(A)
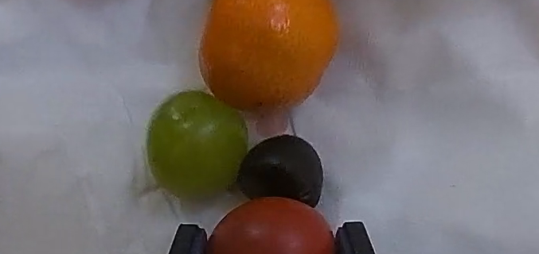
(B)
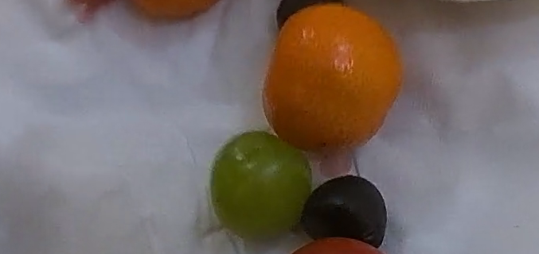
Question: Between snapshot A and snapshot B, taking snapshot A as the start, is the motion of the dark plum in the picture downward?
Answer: yes

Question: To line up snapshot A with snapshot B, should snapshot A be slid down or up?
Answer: down

